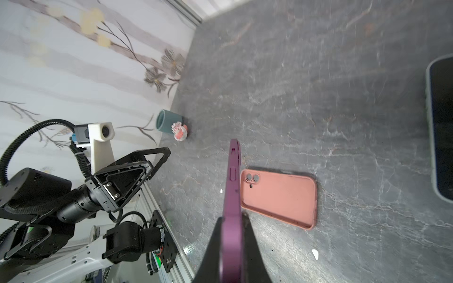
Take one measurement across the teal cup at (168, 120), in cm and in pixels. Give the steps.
Physical span ≈ 7.3 cm
Opposite edges: (164, 132), (172, 112)
Span in pixels = √((172 - 164)² + (132 - 112)²) = 22 px
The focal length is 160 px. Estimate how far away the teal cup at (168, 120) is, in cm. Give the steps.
Distance from the camera = focal length × physical span / span in pixels = 160 × 7.3 / 22 = 53.1 cm
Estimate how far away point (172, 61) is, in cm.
72.3
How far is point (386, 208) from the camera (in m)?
0.195
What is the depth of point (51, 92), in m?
0.515
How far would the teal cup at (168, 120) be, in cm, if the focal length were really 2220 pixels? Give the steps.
Distance from the camera = focal length × physical span / span in pixels = 2220 × 7.3 / 22 = 736.6 cm
